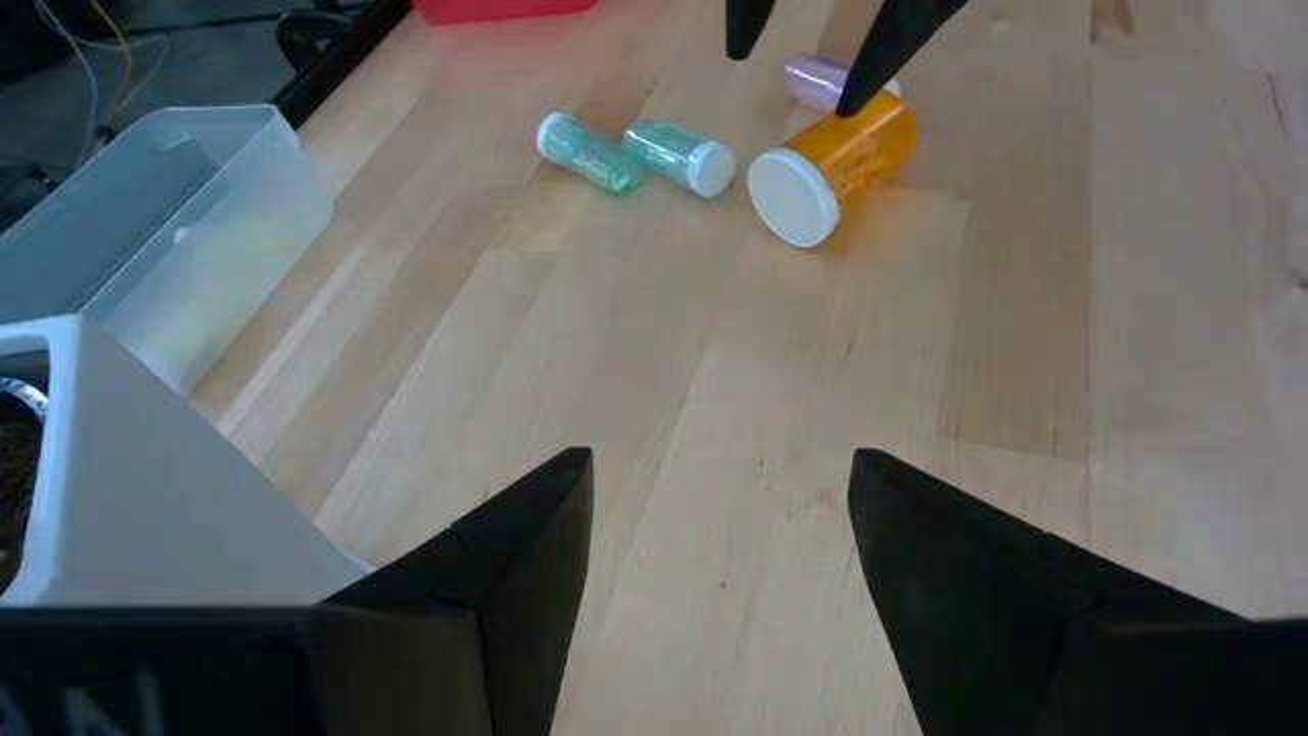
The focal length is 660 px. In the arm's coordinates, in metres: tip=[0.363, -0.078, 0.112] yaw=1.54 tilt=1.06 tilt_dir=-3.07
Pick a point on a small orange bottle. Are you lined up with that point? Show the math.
Small orange bottle: at (814, 174)
Spot straight below the gripper: (772, 692)
Gap right in the picture ≈ 0.041 m
Gap up in the picture ≈ 0.183 m
Picture right, in the arm's axes = (cos(yaw), sin(yaw)) = (cos(1.54), sin(1.54)) = (0.031, 1.000)
Picture up, in the arm's axes = (-sin(yaw), cos(yaw)) = (-1.000, 0.031)
Move = gap right × picture right + gap up × picture up = 0.041 × (0.031, 1.000) + 0.183 × (-1.000, 0.031) = (-0.182, 0.047) m
New position = tip + move = (0.363, -0.078) + (-0.182, 0.047) = (0.181, -0.031) m
Length of the move = √((-0.182)² + 0.047²) = 0.188 m
Lined up (within 0.02 m)? 0.188 ≥ 0.02, so no
